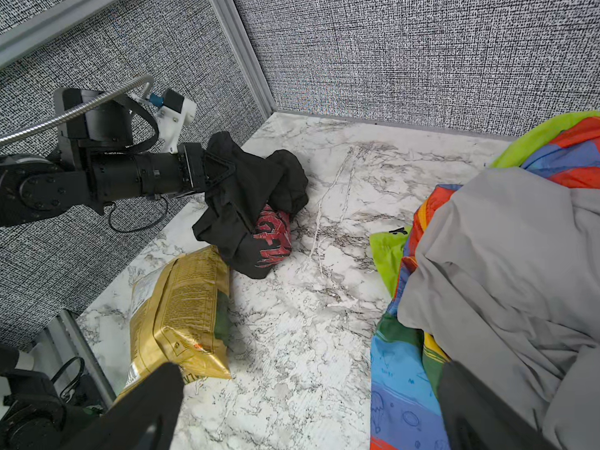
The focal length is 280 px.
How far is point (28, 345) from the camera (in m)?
0.59
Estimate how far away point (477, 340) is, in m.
0.27
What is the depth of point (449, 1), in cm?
45.9
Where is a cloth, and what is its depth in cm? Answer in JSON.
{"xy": [255, 199], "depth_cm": 47.1}
